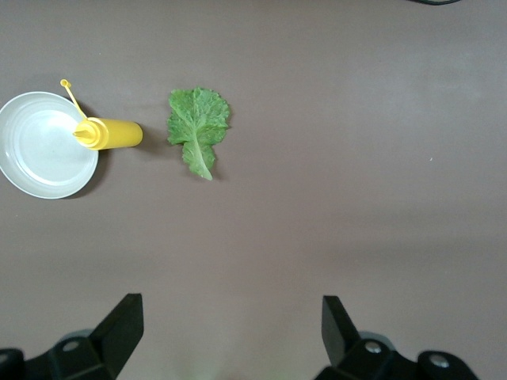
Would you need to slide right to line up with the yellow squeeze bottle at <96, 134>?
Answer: no
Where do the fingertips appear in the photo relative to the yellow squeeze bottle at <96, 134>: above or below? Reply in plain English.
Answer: The fingertips appear below the yellow squeeze bottle at <96, 134> in the photo.
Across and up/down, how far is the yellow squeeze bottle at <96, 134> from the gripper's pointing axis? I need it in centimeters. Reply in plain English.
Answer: The alignment correction needed for the yellow squeeze bottle at <96, 134> in the gripper's own frame is 21.4 centimetres to the left and 10.9 centimetres up.
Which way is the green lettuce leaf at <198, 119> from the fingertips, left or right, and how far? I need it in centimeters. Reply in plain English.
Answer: The left/right displacement of the green lettuce leaf at <198, 119> relative to the tool tip is 9.0 centimetres to the left.
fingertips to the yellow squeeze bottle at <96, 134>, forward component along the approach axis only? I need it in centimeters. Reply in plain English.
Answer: Ignoring sideways offset, the yellow squeeze bottle at <96, 134> is ahead of the fingertips along the tool axis by 28.9 centimetres.
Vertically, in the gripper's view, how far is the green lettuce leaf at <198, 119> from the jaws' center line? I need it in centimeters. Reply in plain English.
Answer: The tool-frame vertical offset from the gripper line to the green lettuce leaf at <198, 119> comes out to 14.4 centimetres up.
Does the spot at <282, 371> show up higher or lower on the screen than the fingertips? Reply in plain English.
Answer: The spot at <282, 371> is lower in the frame.
